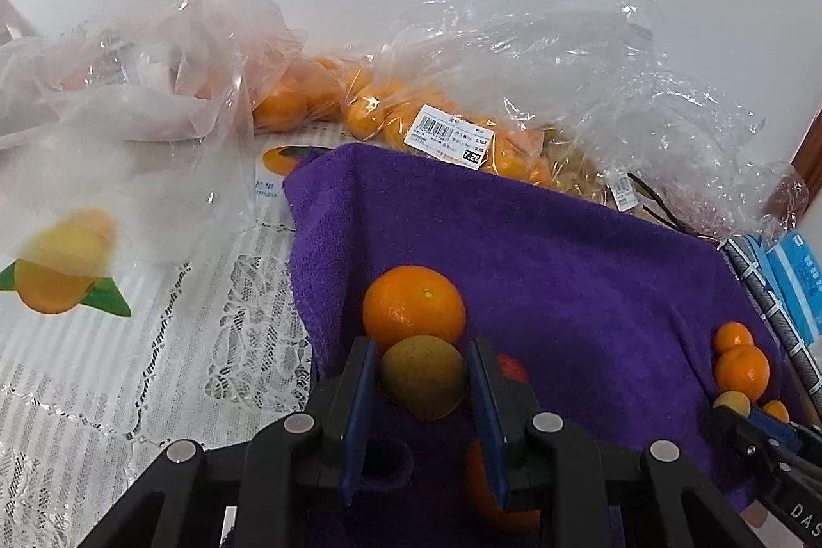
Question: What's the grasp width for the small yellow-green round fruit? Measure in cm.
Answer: ~2.9 centimetres.

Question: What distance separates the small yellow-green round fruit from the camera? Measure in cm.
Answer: ~11.5 centimetres.

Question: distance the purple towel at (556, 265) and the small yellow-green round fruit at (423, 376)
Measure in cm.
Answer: ~15.3 centimetres.

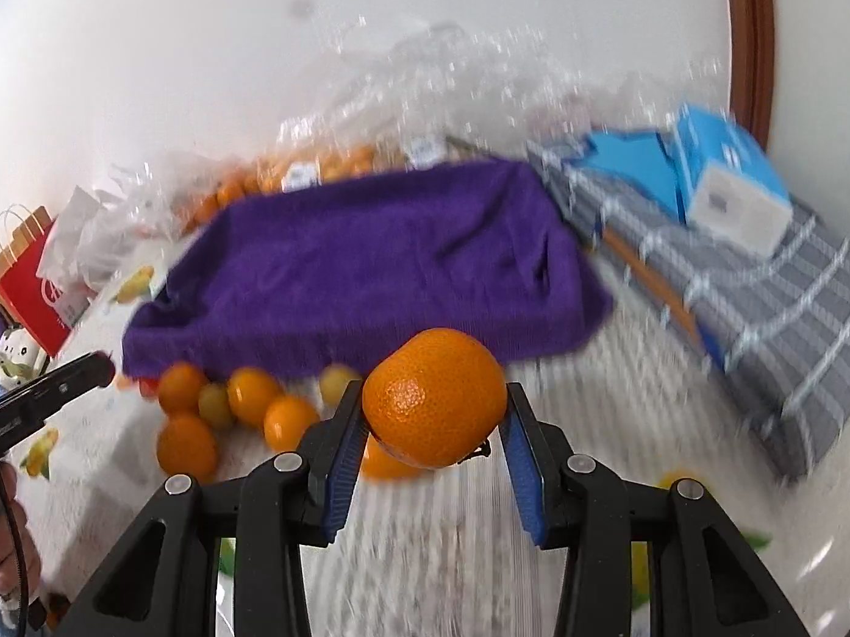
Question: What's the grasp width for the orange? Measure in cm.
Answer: ~3.9 centimetres.

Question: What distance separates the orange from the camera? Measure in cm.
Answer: ~9.4 centimetres.

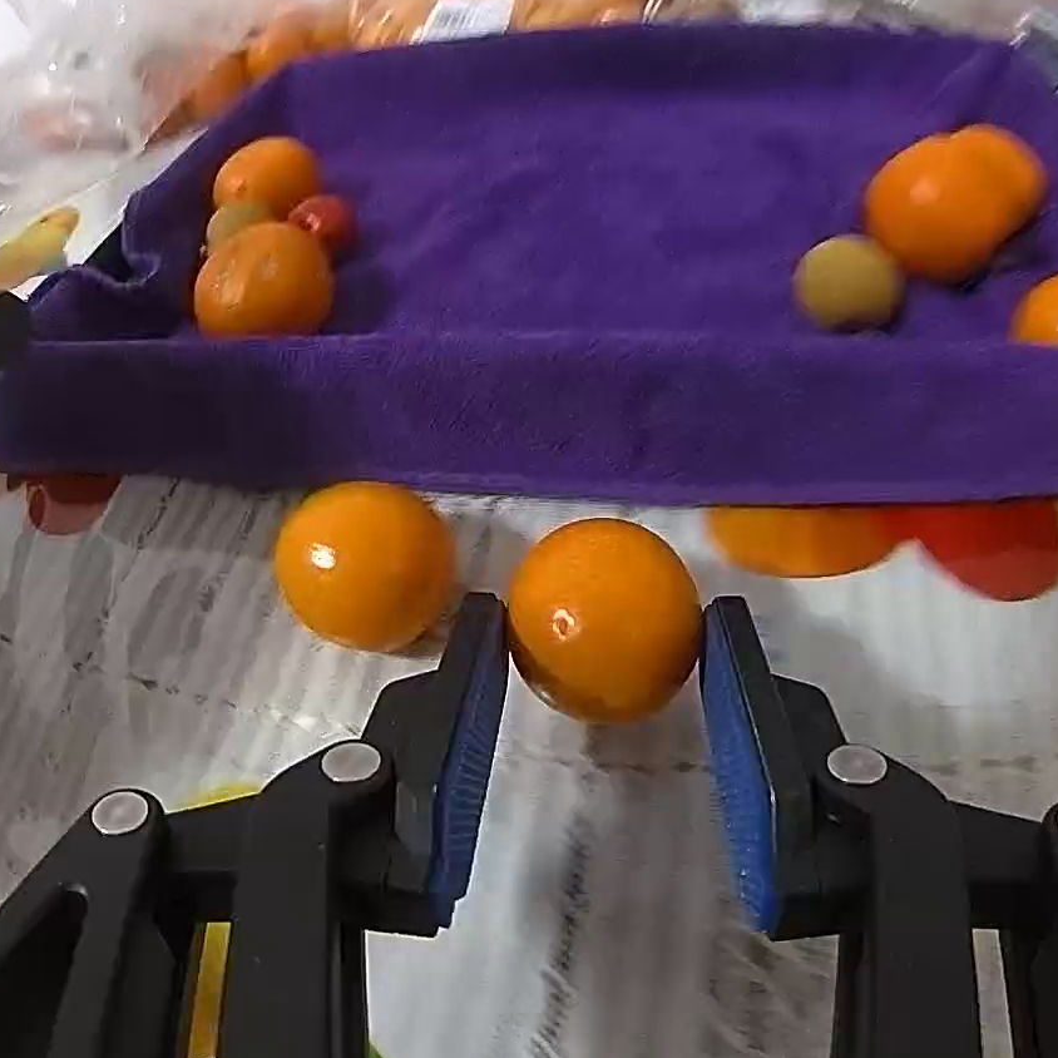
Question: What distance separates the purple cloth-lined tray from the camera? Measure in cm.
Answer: ~15.0 centimetres.

